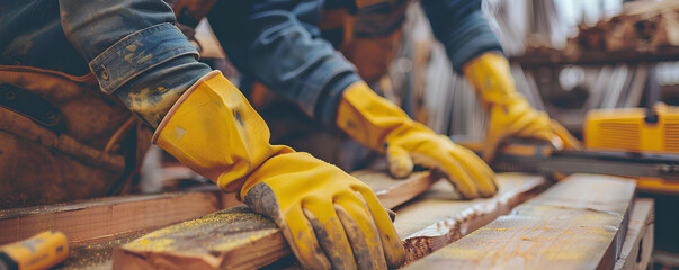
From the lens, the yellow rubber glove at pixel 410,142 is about 26 inches away.
